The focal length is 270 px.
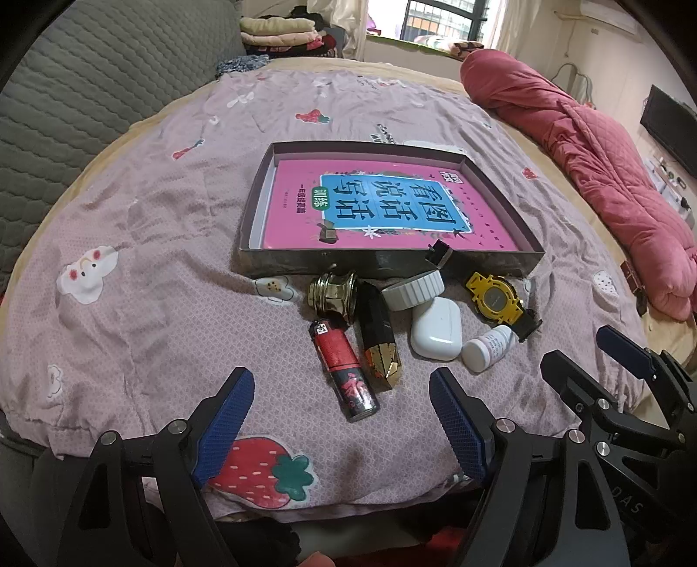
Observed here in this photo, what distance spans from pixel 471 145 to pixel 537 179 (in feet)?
0.533

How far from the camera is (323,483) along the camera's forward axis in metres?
0.147

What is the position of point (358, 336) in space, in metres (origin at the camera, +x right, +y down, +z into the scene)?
(0.011, 0.029, 0.207)

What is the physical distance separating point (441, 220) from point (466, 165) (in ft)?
0.533

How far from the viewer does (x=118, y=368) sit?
16.0 centimetres

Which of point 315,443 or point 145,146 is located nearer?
point 315,443

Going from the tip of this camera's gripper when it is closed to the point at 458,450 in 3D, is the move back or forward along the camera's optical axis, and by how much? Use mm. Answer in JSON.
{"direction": "back", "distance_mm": 51}

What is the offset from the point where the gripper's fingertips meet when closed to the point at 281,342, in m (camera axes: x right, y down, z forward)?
(-0.046, -0.003, 0.063)

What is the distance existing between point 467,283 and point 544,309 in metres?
0.105

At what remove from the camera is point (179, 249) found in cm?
21.7

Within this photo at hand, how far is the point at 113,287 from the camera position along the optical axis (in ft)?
0.628

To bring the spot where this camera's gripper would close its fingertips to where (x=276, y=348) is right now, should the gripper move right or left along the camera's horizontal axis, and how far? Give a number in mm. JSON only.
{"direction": "left", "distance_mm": 49}

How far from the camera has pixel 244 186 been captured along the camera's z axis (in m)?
0.299

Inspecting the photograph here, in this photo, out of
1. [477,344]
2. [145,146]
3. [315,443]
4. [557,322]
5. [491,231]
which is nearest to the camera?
[315,443]

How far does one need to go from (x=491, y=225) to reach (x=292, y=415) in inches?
11.92

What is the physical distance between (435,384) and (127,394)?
22.1 centimetres

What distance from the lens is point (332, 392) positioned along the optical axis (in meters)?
0.179

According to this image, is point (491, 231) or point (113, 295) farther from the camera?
point (491, 231)

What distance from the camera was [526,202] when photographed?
357 millimetres

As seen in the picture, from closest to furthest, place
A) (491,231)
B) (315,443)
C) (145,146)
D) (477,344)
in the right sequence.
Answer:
1. (315,443)
2. (477,344)
3. (491,231)
4. (145,146)

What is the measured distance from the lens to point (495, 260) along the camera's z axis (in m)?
0.228

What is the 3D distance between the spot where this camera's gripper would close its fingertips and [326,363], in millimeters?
61

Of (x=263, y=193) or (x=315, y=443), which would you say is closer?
(x=315, y=443)

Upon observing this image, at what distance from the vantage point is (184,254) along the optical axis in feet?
0.699

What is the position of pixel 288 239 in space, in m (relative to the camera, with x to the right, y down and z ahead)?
(-0.052, -0.056, 0.244)

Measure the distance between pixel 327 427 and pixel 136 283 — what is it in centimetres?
21.4

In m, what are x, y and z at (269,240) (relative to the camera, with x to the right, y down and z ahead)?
(-0.070, -0.054, 0.241)
